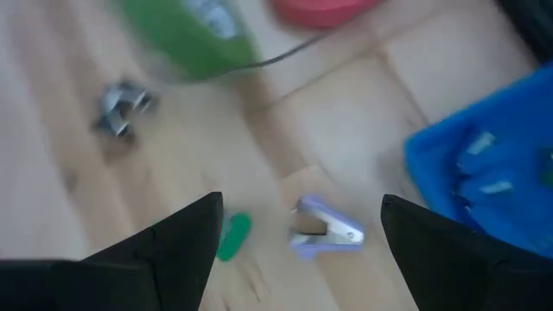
Input: Which direction, right or left, gets the blue bin at <484, 173> over to the green tape roll at <187, 34>?
Output: left
Input: Considering only the image's vertical axis, to reach the blue bin at <484, 173>, which way does the green tape roll at <187, 34> need to move?
Output: down
